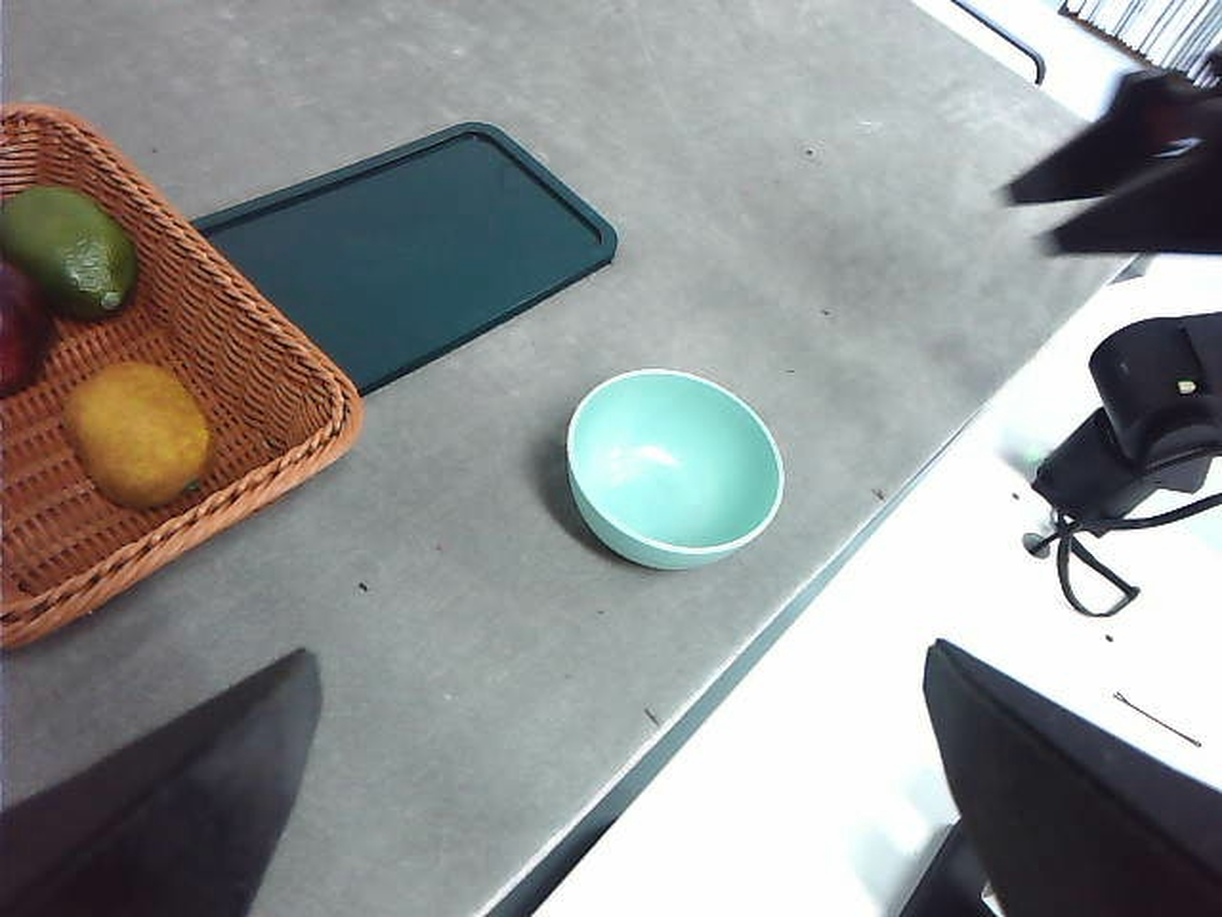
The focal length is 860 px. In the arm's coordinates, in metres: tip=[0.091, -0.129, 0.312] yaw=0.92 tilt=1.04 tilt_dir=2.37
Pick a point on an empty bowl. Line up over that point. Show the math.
Empty bowl: at (673, 470)
Going straight down, the gripper lands: below the image
Offset right in the image ≈ 0.084 m
Offset up in the image ≈ 0.263 m
Image right, in the arm's axes = (cos(yaw), sin(yaw)) = (cos(0.92), sin(0.92)) = (0.606, 0.796)
Image up, in the arm's axes = (-sin(yaw), cos(yaw)) = (-0.796, 0.606)
Move = offset right × image right + offset up × image up = 0.084 × (0.606, 0.796) + 0.263 × (-0.796, 0.606) = (-0.158, 0.226) m
New position = tip + move = (0.091, -0.129) + (-0.158, 0.226) = (-0.067, 0.097) m
Length of the move = √((-0.158)² + 0.226²) = 0.276 m
Lined up to begin with (within 0.02 m)? 0.276 ≥ 0.02, so no
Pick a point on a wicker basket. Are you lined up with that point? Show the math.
Wicker basket: at (289, 383)
Going straight down, the gripper lands: below the image
Offset right in the image ≈ -0.127 m
Offset up in the image ≈ 0.248 m
Image right, in the arm's axes = (cos(yaw), sin(yaw)) = (cos(0.92), sin(0.92)) = (0.606, 0.796)
Image up, in the arm's axes = (-sin(yaw), cos(yaw)) = (-0.796, 0.606)
Move = offset right × image right + offset up × image up = -0.127 × (0.606, 0.796) + 0.248 × (-0.796, 0.606) = (-0.274, 0.049) m
New position = tip + move = (0.091, -0.129) + (-0.274, 0.049) = (-0.183, -0.080) m
Length of the move = √((-0.274)² + 0.049²) = 0.278 m
Lined up (within 0.02 m)? 0.278 ≥ 0.02, so no
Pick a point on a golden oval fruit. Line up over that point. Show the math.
Golden oval fruit: at (134, 430)
Going straight down, the gripper lands: below the image
Offset right in the image ≈ -0.182 m
Offset up in the image ≈ 0.202 m
Image right, in the arm's axes = (cos(yaw), sin(yaw)) = (cos(0.92), sin(0.92)) = (0.606, 0.796)
Image up, in the arm's axes = (-sin(yaw), cos(yaw)) = (-0.796, 0.606)
Move = offset right × image right + offset up × image up = -0.182 × (0.606, 0.796) + 0.202 × (-0.796, 0.606) = (-0.271, -0.022) m
New position = tip + move = (0.091, -0.129) + (-0.271, -0.022) = (-0.180, -0.151) m
Length of the move = √((-0.271)² + (-0.022)²) = 0.272 m
Lined up to begin with (within 0.02 m)? 0.272 ≥ 0.02, so no
